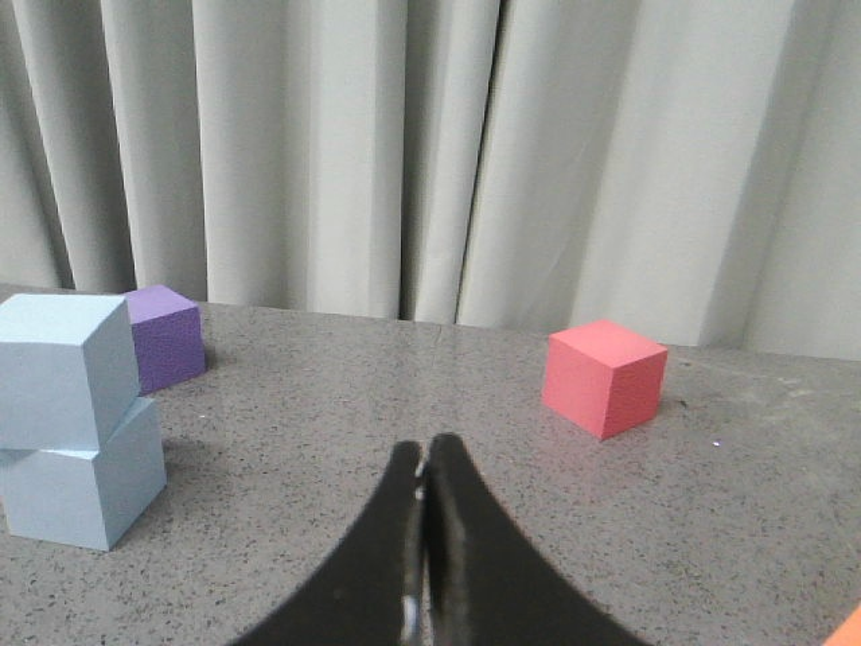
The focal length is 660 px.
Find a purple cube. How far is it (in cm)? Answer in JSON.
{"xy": [166, 319], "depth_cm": 50.1}
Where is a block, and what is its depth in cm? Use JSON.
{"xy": [606, 369], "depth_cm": 46.0}
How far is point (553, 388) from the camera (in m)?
0.509
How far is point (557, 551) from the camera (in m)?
0.375
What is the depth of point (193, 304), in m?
0.518
